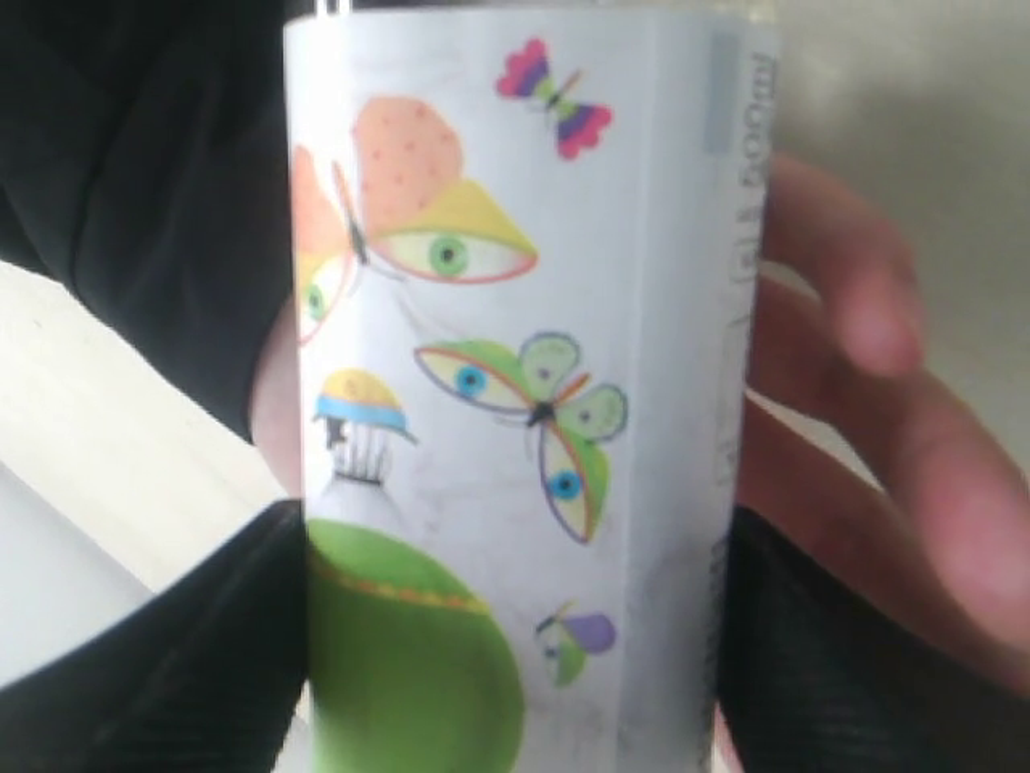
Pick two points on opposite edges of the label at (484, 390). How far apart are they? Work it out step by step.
True size ≈ 5.0 cm
Endpoints: (301, 390), (741, 390)
Size in the image = 741 − 301 = 440 px
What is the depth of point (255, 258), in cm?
17.4
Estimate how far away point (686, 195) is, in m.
0.077
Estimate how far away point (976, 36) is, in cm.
14.1
